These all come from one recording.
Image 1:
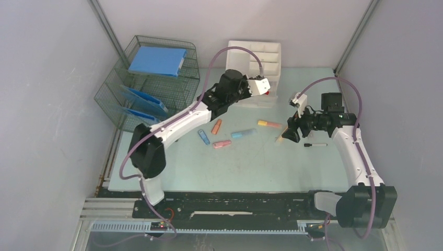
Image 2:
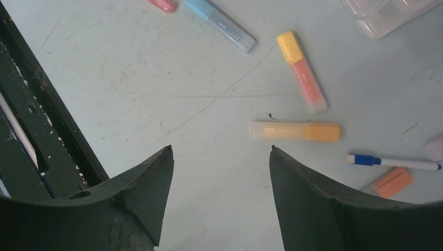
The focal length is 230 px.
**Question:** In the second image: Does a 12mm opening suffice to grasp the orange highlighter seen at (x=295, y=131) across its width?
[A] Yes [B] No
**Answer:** [B] No

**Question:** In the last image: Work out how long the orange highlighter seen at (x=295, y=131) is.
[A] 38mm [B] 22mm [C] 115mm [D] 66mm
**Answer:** [C] 115mm

